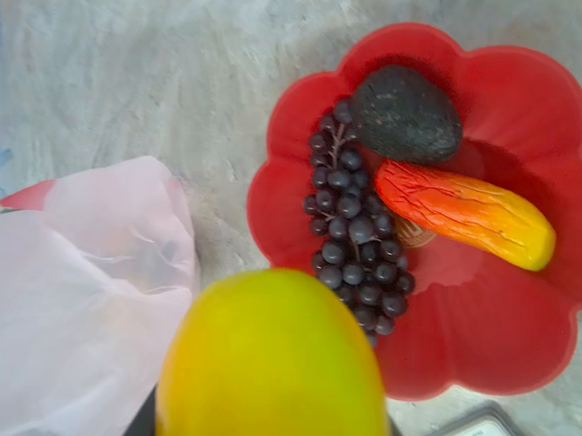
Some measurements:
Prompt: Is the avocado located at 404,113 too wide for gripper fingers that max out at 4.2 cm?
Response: Yes

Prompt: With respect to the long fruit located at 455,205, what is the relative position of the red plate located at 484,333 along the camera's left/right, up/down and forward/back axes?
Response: 3 cm right, 9 cm down, 1 cm forward

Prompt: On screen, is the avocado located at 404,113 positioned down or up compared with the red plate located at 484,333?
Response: Up

